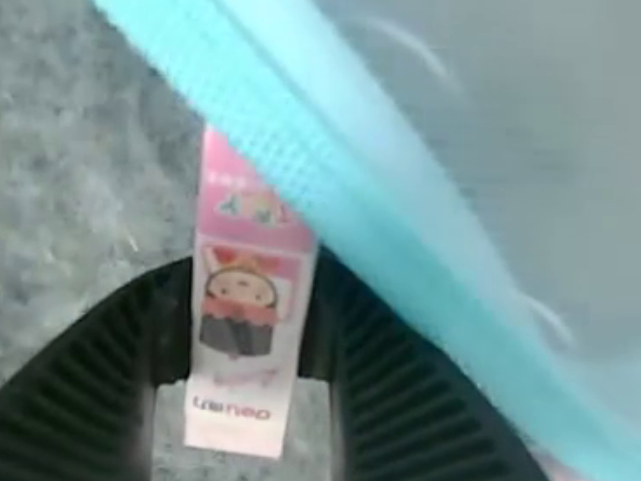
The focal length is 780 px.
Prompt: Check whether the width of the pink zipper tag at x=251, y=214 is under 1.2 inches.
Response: yes

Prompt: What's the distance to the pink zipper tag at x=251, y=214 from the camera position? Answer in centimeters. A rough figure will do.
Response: 11 centimeters

